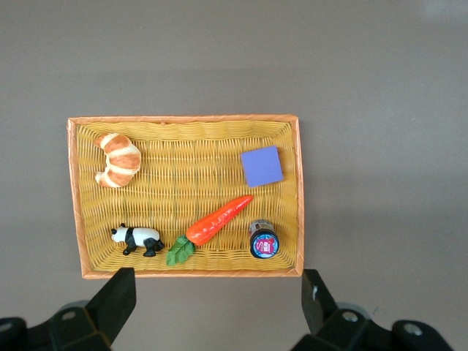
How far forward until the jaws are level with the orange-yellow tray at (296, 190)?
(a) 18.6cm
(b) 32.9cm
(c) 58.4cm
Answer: b
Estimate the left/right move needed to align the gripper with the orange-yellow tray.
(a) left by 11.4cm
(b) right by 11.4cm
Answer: b
